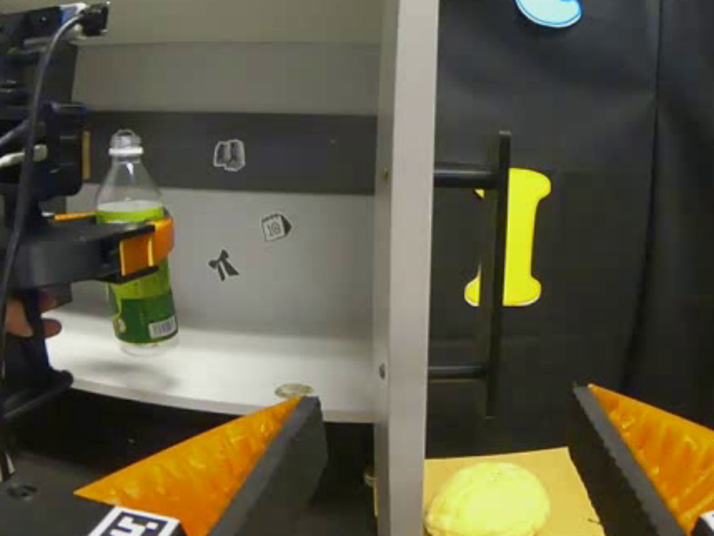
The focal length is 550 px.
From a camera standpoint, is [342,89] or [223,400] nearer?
[223,400]

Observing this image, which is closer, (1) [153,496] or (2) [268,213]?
(1) [153,496]

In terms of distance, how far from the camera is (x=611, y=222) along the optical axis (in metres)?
1.095

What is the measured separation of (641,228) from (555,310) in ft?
0.973

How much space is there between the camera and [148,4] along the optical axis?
1.643 feet

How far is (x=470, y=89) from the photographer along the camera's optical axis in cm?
101.9

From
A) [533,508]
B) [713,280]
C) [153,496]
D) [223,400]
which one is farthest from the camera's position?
[713,280]

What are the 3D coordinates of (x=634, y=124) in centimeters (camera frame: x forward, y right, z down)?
(105.1, 63.1, -35.3)

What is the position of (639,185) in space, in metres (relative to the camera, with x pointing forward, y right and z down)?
(1.080, 0.642, -0.193)

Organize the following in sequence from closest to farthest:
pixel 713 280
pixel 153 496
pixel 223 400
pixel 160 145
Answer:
1. pixel 153 496
2. pixel 223 400
3. pixel 160 145
4. pixel 713 280

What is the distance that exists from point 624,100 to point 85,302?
118.3 centimetres

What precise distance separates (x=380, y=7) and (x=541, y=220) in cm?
71.2

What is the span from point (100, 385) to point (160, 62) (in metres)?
0.532

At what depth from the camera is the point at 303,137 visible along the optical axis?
75.7 cm

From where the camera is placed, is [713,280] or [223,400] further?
[713,280]

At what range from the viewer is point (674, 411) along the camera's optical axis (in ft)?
3.374

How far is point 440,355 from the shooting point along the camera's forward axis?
112.2 cm

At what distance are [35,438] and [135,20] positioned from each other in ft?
2.250

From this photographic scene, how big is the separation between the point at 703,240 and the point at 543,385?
0.511 metres

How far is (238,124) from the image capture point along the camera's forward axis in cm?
75.1

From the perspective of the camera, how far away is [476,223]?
1076 millimetres

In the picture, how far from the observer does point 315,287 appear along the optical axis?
2.645 feet

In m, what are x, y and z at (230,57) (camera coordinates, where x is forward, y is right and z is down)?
(0.724, -0.199, -0.343)
